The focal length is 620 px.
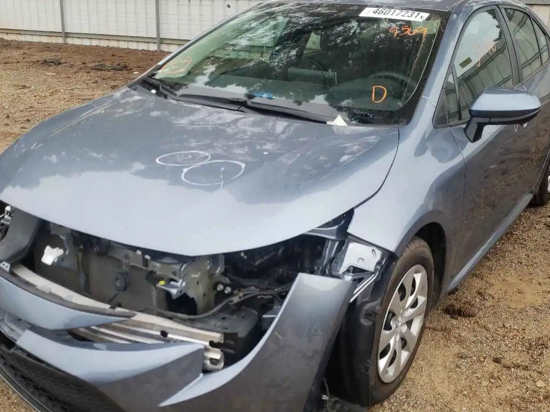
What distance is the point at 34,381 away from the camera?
2.19 metres

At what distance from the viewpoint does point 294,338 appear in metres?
2.01

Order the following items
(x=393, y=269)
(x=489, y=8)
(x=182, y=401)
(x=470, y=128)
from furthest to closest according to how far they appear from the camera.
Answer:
(x=489, y=8) → (x=470, y=128) → (x=393, y=269) → (x=182, y=401)

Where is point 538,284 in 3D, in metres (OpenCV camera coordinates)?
(1.55, 0.47, 3.73)

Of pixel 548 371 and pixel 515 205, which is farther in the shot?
pixel 515 205

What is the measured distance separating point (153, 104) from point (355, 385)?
1.61 meters

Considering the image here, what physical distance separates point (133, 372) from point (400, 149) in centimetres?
134

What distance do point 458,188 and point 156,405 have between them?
1605mm

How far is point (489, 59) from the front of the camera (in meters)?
3.38

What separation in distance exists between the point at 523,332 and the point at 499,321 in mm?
135

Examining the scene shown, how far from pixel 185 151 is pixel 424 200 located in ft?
3.15

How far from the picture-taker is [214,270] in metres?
2.14

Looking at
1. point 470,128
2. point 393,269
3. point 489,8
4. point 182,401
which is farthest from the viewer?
point 489,8

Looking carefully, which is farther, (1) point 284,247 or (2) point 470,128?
(2) point 470,128

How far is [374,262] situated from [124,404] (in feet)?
3.18

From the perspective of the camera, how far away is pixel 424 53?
297 cm

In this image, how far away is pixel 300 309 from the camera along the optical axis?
203 centimetres

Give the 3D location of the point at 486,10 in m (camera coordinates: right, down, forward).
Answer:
(1.16, -1.08, 3.50)

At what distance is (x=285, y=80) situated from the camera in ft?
10.1

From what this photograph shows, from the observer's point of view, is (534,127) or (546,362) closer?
(546,362)

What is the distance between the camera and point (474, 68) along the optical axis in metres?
3.18

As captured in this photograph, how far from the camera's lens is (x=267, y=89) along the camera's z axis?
9.89ft

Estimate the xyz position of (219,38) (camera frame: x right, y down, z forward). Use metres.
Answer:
(-0.32, -0.97, 3.61)
